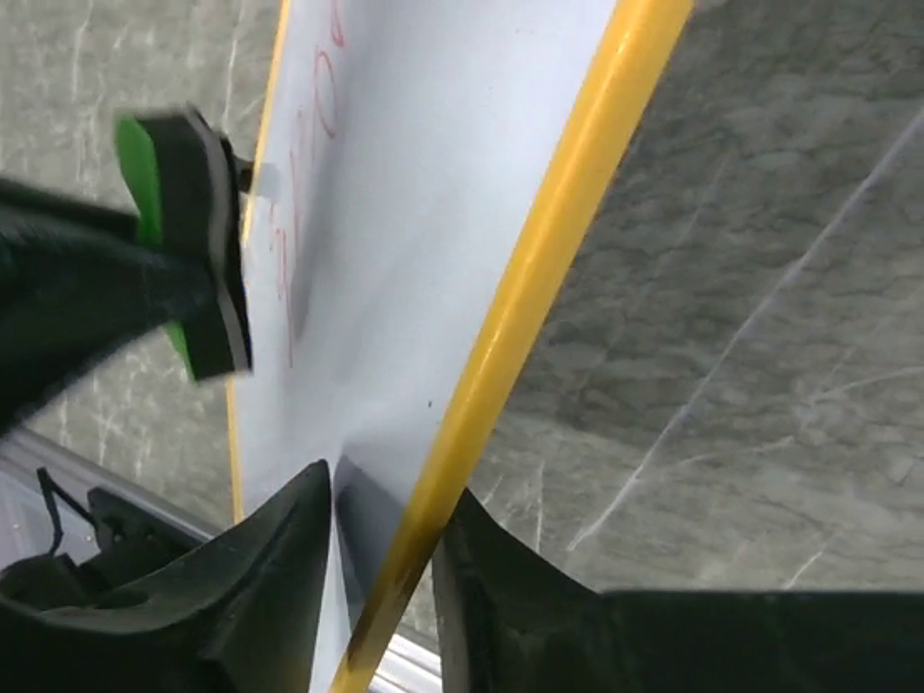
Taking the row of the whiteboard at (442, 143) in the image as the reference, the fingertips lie below it.
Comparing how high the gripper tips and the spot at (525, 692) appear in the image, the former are higher.
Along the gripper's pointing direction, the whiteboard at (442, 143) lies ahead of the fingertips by 28 mm.
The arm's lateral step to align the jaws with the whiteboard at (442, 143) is 12 mm right.
